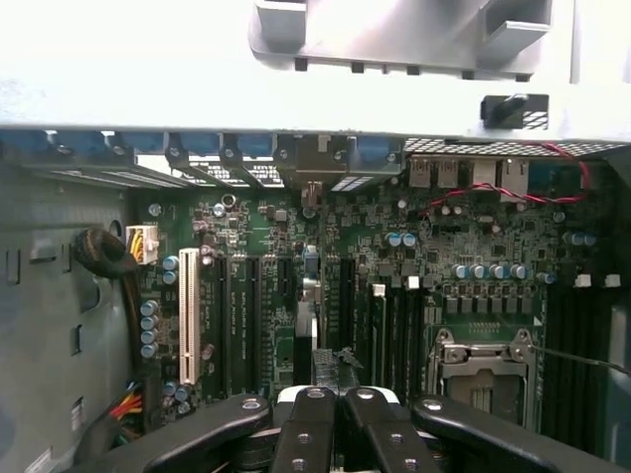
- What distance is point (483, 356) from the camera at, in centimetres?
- Point (483, 356) sits about 26.3 cm away.
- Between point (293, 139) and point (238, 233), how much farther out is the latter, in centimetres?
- It's 11.1 cm farther away.
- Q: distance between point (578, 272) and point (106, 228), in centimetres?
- That's roughly 30.5 cm.
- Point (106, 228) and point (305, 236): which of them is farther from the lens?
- I'd go with point (305, 236).
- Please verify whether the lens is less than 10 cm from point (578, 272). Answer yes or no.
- No
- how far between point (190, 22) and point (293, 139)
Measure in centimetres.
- About 18.0 cm.
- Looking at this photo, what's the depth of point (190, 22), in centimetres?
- Around 26.5 cm.
